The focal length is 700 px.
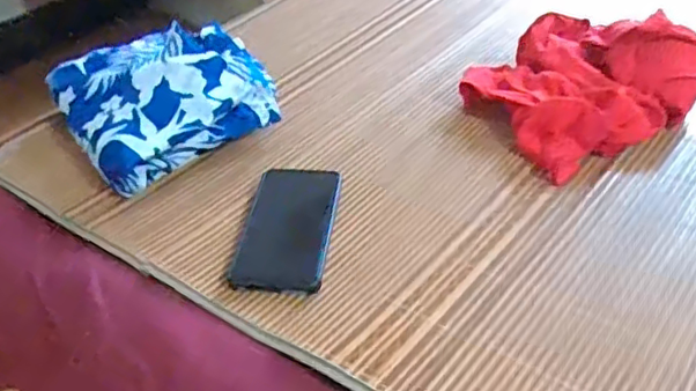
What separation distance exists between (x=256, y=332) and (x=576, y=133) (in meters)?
0.364

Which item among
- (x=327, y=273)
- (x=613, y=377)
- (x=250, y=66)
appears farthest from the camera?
(x=250, y=66)

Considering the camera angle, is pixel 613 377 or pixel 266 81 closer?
pixel 613 377

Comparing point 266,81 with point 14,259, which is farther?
point 266,81

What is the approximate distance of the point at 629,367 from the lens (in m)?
0.486

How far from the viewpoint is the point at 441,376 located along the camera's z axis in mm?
482

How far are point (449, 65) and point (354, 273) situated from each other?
390mm

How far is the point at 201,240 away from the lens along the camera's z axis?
62.0 centimetres

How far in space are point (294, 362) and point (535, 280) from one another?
20.2 centimetres

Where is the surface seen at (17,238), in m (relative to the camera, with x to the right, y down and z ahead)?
(-0.324, 0.043, 0.683)

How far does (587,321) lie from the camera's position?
52.3 cm

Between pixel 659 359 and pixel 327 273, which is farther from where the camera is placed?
pixel 327 273

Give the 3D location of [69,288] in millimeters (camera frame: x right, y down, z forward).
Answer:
(-251, 84, 627)

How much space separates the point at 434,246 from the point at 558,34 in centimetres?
31.9

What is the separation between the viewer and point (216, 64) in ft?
2.353

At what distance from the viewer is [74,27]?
6.320 feet

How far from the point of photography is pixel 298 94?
0.810 meters

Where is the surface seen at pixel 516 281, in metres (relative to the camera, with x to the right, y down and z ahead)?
(0.134, 0.069, 0.555)

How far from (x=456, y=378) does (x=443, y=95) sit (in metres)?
0.403

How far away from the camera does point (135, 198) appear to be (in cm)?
68.2

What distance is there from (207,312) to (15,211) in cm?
27.9

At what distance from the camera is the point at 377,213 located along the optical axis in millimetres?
637

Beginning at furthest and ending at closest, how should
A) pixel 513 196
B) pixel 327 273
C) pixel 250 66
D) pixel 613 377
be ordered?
pixel 250 66 > pixel 513 196 > pixel 327 273 > pixel 613 377
